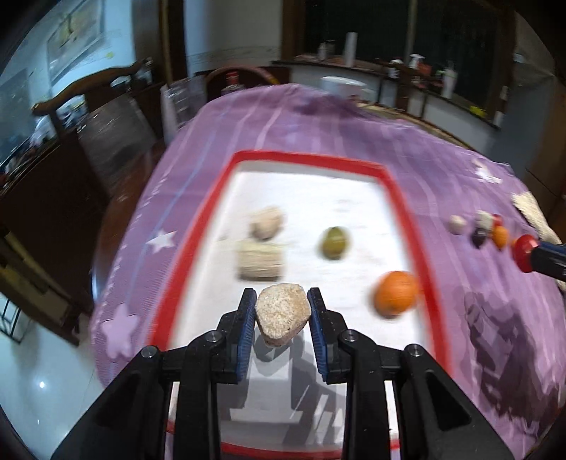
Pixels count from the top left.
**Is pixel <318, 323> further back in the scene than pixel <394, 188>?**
no

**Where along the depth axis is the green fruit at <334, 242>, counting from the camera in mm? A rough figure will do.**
around 187 millimeters

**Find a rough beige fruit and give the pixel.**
<282, 314>

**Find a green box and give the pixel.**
not in view

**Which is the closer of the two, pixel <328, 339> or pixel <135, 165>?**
pixel <328, 339>

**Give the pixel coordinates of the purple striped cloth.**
<318, 131>

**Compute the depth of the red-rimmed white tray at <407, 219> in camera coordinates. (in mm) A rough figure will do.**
around 203 millimeters

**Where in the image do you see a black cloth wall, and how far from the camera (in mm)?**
can't see any black cloth wall

